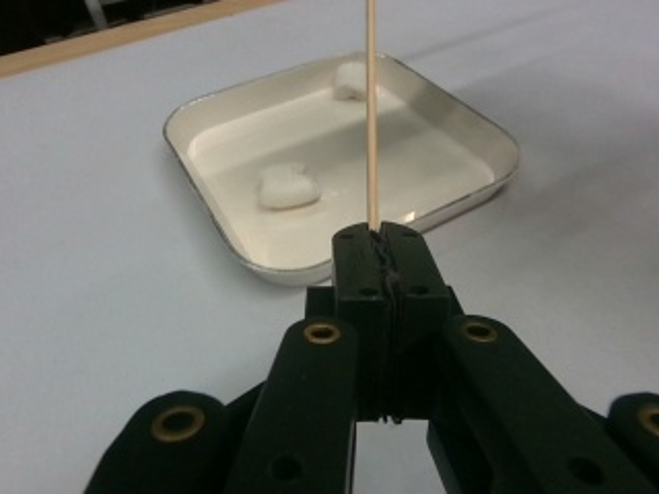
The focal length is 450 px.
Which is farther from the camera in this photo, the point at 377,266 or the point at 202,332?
the point at 202,332

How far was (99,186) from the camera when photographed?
24.2 centimetres

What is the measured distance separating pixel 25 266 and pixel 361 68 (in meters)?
0.218

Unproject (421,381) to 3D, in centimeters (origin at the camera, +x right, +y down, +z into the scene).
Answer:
(1.6, 2.4, 7.9)

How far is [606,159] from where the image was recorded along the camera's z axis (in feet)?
0.786

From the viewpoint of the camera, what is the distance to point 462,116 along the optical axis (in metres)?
0.245

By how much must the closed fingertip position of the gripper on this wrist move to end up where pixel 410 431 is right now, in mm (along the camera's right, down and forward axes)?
(17, 56, 37)

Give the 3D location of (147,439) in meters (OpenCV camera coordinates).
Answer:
(-0.022, 0.024, 0.055)

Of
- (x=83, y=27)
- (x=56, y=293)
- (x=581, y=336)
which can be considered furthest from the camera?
(x=83, y=27)

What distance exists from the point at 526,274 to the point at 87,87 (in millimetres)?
309

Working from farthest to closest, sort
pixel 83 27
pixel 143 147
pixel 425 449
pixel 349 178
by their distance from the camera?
pixel 83 27
pixel 143 147
pixel 349 178
pixel 425 449

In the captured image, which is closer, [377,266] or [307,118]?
[377,266]

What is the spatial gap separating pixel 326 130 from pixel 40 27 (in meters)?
1.602

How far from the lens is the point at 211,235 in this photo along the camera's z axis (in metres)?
0.214

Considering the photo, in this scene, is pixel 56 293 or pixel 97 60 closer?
pixel 56 293

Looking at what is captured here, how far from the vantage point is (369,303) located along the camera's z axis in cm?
7.7

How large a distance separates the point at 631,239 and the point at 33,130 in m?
0.342

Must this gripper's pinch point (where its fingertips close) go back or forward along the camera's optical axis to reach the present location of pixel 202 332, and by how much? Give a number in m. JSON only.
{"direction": "forward", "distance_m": 0.066}

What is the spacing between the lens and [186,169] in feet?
0.712

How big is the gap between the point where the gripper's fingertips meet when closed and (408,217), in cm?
10.8

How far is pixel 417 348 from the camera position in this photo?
7.8 centimetres

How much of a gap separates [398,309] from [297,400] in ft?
0.089

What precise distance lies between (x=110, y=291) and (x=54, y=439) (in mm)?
63

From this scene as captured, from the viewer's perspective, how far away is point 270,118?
273mm

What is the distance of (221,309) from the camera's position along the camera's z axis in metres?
0.185

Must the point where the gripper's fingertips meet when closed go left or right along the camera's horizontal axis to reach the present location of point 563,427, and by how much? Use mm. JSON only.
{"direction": "right", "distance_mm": 17}

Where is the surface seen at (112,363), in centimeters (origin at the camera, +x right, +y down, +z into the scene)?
(-8.4, 4.5, 17.1)
